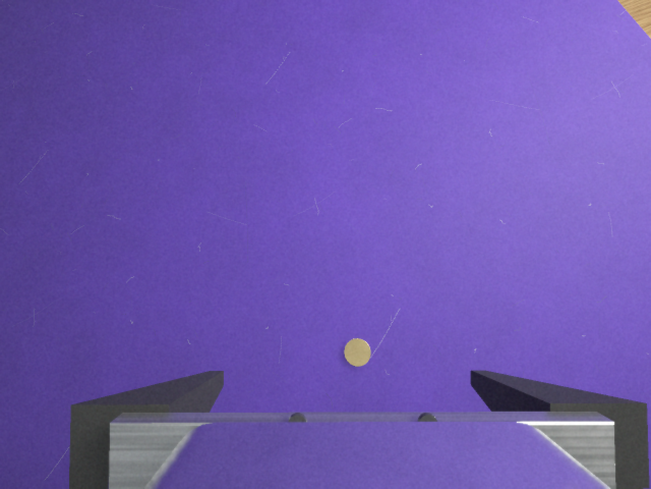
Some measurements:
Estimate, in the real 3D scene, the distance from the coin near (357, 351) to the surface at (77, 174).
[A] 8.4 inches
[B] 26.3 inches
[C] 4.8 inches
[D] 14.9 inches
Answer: [D]
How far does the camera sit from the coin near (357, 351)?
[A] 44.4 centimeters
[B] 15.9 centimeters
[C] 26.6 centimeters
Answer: [C]
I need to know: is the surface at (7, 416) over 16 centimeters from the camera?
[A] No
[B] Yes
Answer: [B]
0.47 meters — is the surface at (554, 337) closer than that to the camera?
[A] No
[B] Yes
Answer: [B]
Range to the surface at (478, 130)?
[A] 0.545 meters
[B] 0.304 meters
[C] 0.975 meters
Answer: [B]
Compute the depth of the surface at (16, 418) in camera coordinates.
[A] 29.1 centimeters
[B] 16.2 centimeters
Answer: [A]
